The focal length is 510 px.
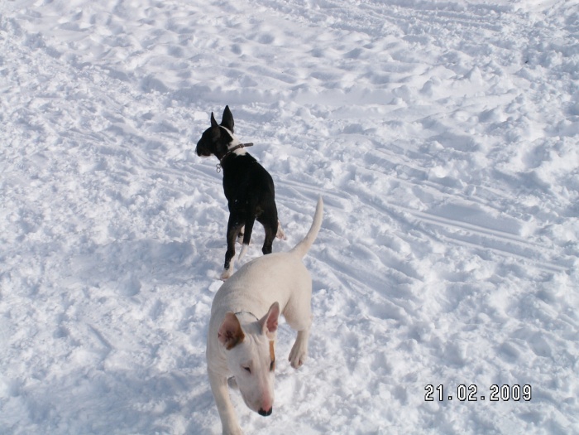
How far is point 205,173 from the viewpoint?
566 centimetres

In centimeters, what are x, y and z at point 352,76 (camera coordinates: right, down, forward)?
(93, -206, 746)

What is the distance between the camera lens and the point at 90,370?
331cm

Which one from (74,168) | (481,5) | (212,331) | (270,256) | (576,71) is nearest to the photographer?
(212,331)

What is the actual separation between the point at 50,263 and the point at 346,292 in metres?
2.48

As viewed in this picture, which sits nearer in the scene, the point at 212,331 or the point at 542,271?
the point at 212,331

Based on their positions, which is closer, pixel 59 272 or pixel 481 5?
pixel 59 272

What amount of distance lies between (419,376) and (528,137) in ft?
11.7

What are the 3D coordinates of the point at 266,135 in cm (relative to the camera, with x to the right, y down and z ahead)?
(-28, -100, 625)

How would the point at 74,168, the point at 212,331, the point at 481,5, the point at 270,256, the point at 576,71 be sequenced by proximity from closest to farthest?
1. the point at 212,331
2. the point at 270,256
3. the point at 74,168
4. the point at 576,71
5. the point at 481,5

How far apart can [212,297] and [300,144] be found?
261cm

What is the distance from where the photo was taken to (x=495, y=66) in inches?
287

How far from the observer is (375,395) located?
3121 millimetres

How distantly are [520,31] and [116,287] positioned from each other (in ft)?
24.3

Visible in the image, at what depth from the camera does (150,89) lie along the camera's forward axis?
7.42 m

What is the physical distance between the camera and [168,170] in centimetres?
566

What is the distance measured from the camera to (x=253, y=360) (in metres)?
2.40

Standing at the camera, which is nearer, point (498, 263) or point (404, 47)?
point (498, 263)

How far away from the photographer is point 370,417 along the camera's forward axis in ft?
9.80

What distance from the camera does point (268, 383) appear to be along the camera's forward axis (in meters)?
2.41

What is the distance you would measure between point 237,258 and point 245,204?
1.78ft

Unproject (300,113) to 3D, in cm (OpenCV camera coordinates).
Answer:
(15, -136, 666)

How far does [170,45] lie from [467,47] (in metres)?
4.89
